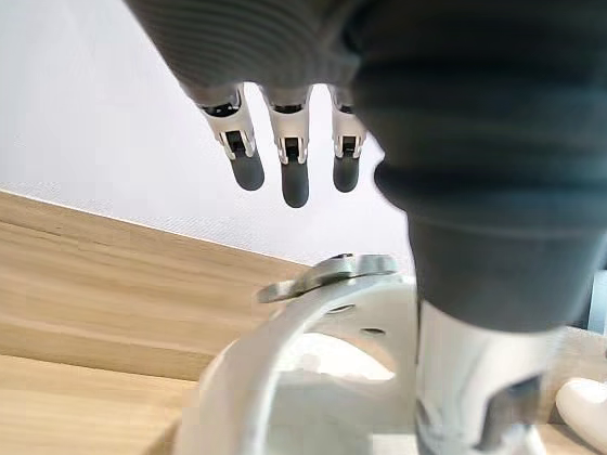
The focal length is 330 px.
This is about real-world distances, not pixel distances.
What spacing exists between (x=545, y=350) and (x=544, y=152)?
4.3 centimetres

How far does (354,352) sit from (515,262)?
0.093 metres

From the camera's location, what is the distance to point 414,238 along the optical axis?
0.055 meters

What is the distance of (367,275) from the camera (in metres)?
0.105

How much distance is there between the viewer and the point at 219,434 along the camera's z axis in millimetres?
70

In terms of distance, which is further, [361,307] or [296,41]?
[361,307]

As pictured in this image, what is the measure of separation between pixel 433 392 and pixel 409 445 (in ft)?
0.173

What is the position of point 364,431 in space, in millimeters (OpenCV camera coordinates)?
(21, 69, 106)

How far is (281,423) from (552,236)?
4.00 inches

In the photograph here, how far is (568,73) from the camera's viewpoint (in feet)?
0.120

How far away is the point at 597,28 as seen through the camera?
35 millimetres

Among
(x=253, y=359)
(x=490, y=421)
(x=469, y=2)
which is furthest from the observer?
(x=253, y=359)

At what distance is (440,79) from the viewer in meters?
0.041

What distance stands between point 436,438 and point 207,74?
0.087 meters

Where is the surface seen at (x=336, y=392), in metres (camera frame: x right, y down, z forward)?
(0.012, 0.061, 0.117)

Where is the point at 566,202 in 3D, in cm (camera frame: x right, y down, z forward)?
(3.5, -0.3, 4.3)

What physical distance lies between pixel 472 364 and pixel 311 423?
0.248ft

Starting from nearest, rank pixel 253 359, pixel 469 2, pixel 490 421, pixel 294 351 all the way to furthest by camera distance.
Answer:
pixel 469 2 → pixel 490 421 → pixel 253 359 → pixel 294 351

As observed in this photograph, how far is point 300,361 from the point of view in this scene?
0.413ft

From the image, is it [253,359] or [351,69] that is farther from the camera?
[253,359]

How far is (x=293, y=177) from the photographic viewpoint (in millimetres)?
161

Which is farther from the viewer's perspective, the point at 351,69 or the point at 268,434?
the point at 268,434

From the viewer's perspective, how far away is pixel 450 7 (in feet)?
0.124
